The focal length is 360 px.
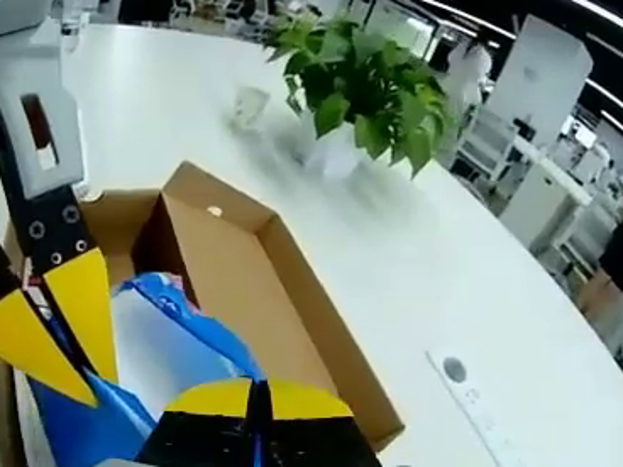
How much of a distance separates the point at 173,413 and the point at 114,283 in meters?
0.305

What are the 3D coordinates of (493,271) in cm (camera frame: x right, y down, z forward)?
(39.0, 8.5, 69.2)

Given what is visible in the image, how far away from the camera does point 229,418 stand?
7.9cm

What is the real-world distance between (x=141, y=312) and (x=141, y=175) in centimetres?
42.5

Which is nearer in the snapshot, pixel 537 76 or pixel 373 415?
pixel 373 415

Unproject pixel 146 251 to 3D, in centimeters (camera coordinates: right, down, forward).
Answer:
(-17.8, 2.1, 36.1)

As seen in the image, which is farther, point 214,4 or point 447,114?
point 214,4

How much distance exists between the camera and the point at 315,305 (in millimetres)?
381

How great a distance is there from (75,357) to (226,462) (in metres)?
0.064

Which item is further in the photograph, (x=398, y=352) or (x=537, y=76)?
(x=537, y=76)

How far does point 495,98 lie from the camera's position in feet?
15.327

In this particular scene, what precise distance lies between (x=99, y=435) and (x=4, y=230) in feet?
1.187

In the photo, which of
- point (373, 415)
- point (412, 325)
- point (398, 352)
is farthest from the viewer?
point (412, 325)

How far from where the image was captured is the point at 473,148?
2.982 m

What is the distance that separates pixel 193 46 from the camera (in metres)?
1.195

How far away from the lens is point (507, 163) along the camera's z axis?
2.866 meters

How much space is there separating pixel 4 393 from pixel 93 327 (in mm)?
153

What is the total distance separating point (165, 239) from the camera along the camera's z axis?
1.045 feet

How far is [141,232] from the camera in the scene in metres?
0.357

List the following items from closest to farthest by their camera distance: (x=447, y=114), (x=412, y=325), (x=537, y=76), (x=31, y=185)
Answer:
(x=31, y=185) → (x=412, y=325) → (x=447, y=114) → (x=537, y=76)

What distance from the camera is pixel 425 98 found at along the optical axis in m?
0.572

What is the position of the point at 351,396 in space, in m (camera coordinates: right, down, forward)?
(0.043, 0.160, 0.326)
